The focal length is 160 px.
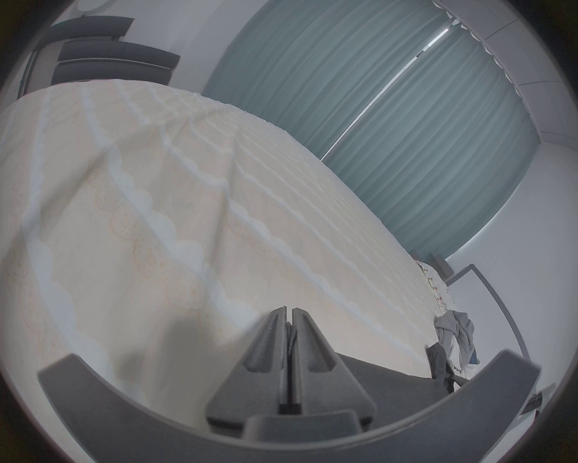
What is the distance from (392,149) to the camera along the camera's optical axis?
110.3 cm

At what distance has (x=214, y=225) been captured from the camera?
11.4 centimetres

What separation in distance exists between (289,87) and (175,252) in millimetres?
1714

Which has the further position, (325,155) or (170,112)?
(325,155)

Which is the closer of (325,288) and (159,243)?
(159,243)

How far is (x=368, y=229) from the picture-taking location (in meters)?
0.493

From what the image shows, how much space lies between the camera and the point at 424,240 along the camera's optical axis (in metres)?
1.323

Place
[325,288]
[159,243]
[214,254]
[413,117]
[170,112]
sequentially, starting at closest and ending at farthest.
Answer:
[159,243], [214,254], [325,288], [170,112], [413,117]

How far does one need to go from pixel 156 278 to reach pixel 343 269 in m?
0.201

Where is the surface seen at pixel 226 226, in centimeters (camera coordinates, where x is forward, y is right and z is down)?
(12.5, -5.1, -0.4)

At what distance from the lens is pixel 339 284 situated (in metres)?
0.175

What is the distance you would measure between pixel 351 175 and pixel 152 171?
1.467 meters

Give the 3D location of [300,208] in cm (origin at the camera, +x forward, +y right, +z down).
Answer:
(24.1, 1.9, -3.6)

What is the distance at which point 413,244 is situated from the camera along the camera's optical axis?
138.0 centimetres

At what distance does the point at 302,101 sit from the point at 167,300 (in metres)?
1.653

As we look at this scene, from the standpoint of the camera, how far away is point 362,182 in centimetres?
131.0

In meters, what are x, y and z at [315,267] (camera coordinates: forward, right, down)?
(0.167, 0.029, 0.038)

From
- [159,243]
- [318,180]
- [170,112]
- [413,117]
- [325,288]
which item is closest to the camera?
[159,243]

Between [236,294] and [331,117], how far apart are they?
1.547 metres

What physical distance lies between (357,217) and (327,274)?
388 millimetres

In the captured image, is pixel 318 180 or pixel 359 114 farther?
pixel 359 114

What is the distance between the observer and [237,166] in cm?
20.3

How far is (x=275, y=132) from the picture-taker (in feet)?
2.105
